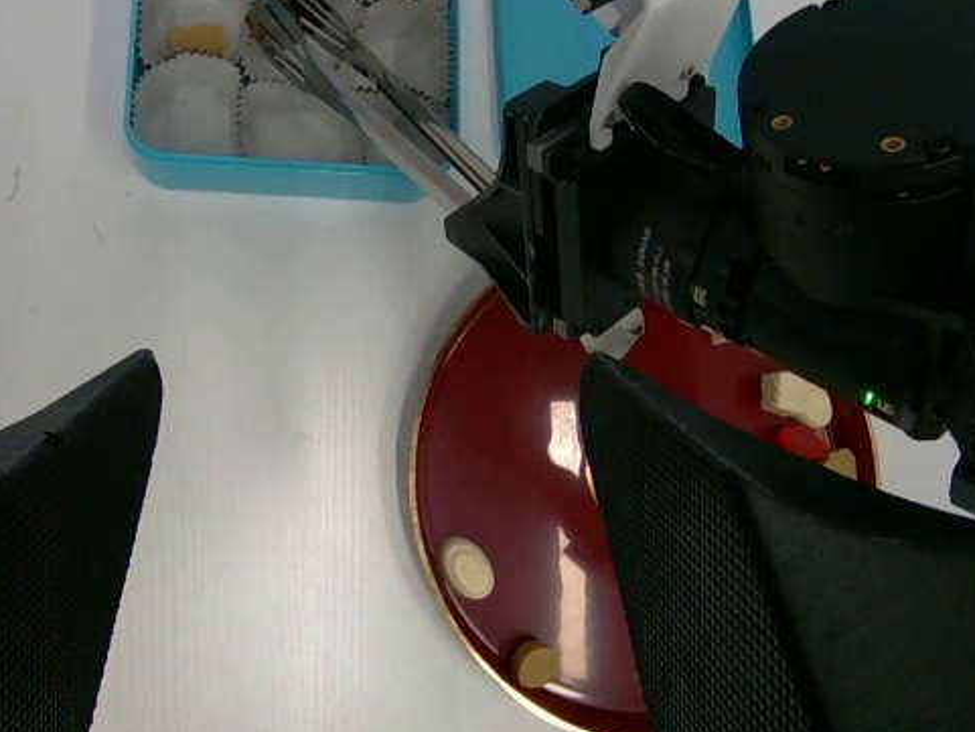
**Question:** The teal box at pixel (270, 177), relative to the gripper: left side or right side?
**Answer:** left

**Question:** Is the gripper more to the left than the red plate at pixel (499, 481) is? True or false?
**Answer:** true

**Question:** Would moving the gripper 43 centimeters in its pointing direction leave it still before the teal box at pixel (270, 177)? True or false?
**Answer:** false

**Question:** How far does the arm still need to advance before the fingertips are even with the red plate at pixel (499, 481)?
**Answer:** about 12.5 centimeters

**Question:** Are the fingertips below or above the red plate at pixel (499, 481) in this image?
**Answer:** above

